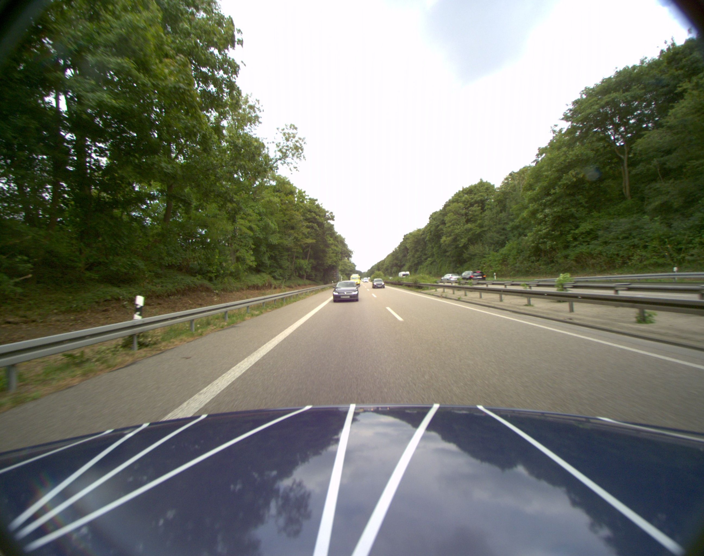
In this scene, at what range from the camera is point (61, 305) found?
7.95m

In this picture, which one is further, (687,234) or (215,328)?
(687,234)

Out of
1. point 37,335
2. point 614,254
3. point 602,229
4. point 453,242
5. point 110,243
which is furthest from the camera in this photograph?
point 453,242

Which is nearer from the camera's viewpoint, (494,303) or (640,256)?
(494,303)

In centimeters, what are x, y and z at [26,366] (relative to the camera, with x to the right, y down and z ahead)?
(-491, 128, 372)

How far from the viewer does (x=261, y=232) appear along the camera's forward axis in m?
24.7

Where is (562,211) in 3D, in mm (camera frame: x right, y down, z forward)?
(23210, -7689, 27391)

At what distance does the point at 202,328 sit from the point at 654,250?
31.7 m

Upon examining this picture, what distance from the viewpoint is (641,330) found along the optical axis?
6086 mm

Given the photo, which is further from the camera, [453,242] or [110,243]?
[453,242]

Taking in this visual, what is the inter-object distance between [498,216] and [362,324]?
50.2 metres

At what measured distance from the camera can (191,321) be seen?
294 inches

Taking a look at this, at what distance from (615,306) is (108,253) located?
701 inches

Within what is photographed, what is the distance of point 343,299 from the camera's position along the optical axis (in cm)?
1641

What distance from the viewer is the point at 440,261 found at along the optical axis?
70112mm

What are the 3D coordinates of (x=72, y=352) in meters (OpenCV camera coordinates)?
(-4.92, 1.26, 4.33)

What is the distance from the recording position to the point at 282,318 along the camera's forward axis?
434 inches

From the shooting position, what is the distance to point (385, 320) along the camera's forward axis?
955 cm

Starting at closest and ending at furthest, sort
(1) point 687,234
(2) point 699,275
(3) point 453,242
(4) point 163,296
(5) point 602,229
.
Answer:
1. (4) point 163,296
2. (2) point 699,275
3. (1) point 687,234
4. (5) point 602,229
5. (3) point 453,242

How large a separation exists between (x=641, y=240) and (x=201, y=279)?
34.3 meters

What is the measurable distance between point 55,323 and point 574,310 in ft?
52.6

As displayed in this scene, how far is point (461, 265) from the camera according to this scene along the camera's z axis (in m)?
57.9

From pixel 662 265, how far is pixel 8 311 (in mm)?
36426
